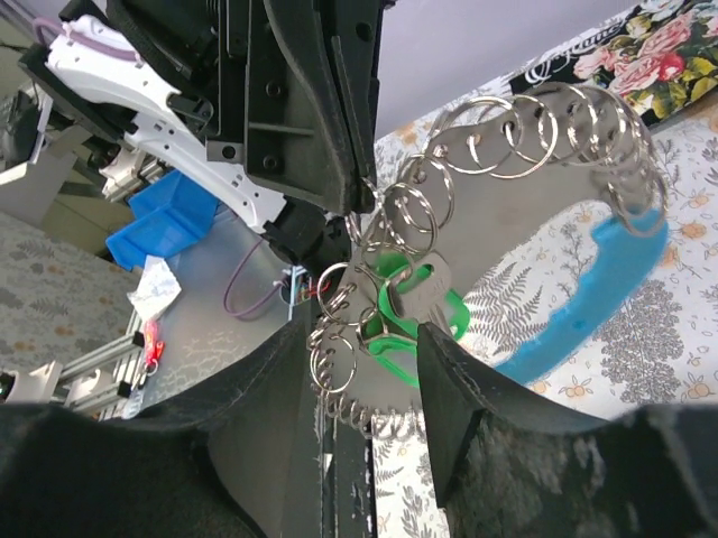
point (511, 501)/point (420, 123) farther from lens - Point (420, 123)
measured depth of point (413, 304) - 15.6 cm
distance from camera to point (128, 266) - 102.1 cm
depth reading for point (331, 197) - 14.2 cm
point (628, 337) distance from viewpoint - 42.1 cm
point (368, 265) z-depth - 14.9 cm
